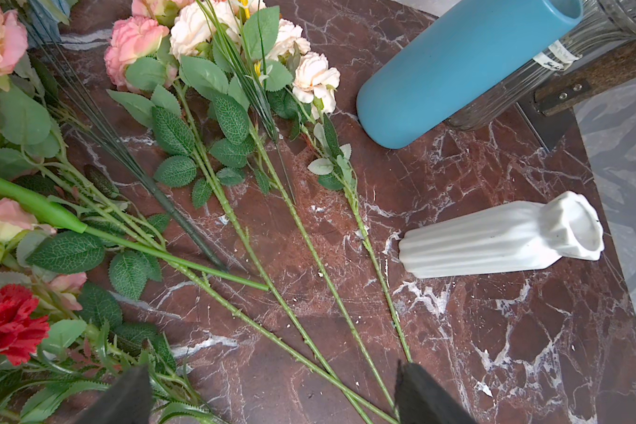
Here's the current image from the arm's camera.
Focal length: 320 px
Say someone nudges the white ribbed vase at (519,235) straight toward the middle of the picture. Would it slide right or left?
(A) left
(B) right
(A) left
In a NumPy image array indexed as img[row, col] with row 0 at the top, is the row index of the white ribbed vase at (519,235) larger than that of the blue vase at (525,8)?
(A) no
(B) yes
(B) yes
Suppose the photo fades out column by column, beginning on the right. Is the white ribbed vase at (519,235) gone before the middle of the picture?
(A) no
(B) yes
(B) yes
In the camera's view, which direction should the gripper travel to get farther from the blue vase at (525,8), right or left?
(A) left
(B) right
(A) left
